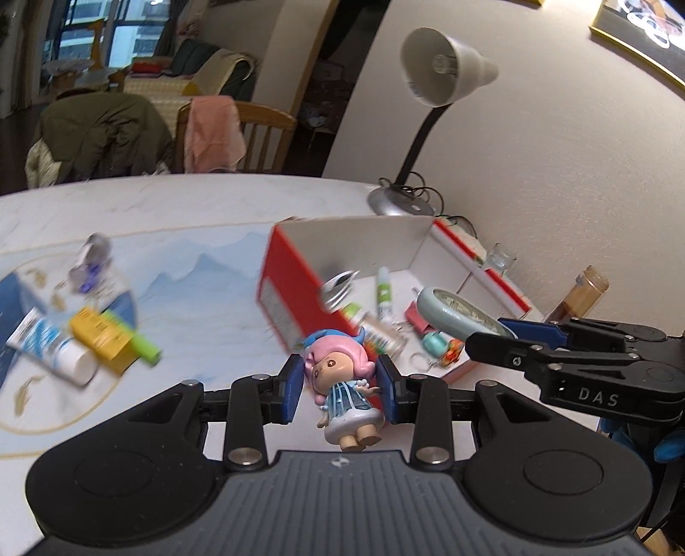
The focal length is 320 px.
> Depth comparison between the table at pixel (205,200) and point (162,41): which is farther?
Checking the table at pixel (205,200) against point (162,41), the farther from the camera turns out to be point (162,41).
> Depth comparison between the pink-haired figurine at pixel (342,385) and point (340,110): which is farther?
Checking the pink-haired figurine at pixel (342,385) against point (340,110), the farther from the camera turns out to be point (340,110).
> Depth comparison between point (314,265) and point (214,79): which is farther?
Checking point (314,265) against point (214,79), the farther from the camera turns out to be point (214,79).
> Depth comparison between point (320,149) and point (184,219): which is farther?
Checking point (320,149) against point (184,219), the farther from the camera turns out to be point (320,149).
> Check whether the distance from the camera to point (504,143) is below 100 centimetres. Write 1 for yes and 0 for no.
1
